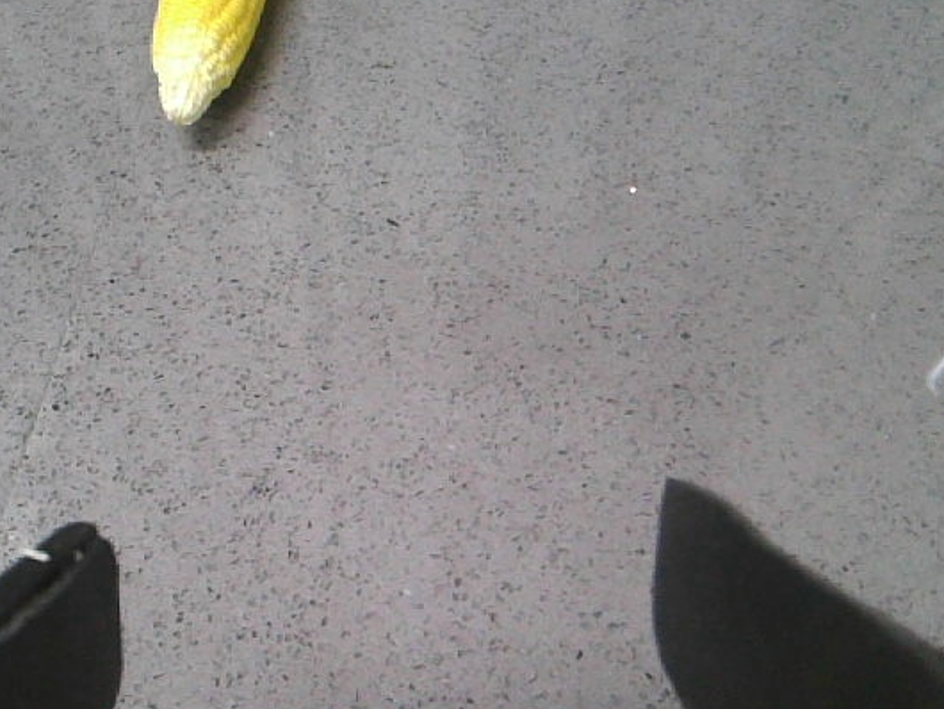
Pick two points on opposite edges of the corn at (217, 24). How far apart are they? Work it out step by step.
True size ≈ 4.4 cm
Edges: (158, 6), (254, 35)
Size in pixels = sqrt((254 - 158)^2 + (35 - 6)^2) = 100 px
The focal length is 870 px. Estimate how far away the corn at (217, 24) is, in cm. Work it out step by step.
Distance = focal length * true size / size in pixels = 870 * 4.4 / 100 = 38.3 cm
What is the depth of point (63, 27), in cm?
46.1
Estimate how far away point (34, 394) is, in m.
0.320
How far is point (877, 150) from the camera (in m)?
0.395
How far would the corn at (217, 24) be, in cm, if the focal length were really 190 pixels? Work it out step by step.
Distance = focal length * true size / size in pixels = 190 * 4.4 / 100 = 8.4 cm
